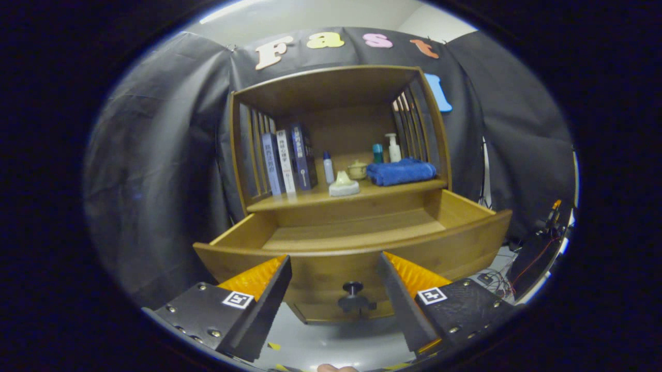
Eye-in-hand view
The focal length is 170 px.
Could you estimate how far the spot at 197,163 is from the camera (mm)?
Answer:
About 574 mm
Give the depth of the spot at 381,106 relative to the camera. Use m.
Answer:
About 0.659 m
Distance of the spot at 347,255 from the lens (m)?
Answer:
About 0.159 m
